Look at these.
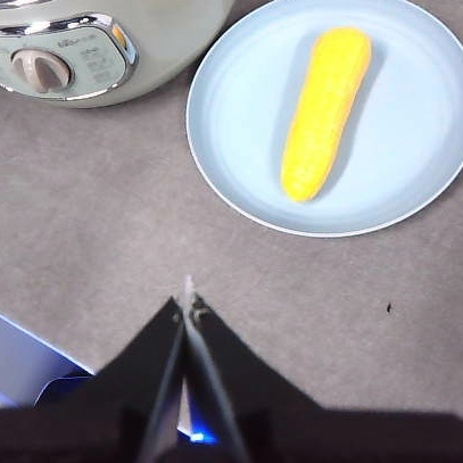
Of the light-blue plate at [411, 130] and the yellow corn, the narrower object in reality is the yellow corn.
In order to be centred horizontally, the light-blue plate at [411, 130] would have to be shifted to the left.
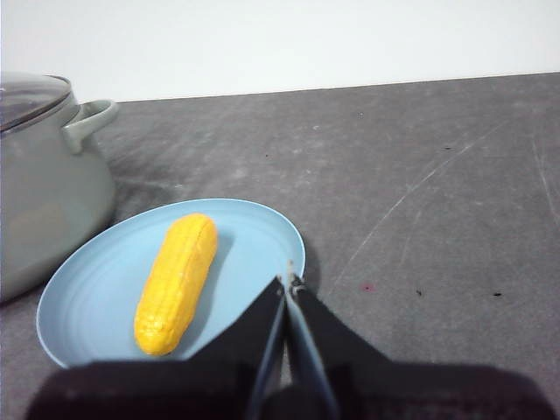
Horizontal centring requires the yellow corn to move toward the right.
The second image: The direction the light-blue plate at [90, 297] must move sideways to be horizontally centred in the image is right.
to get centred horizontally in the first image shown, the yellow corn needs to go left.
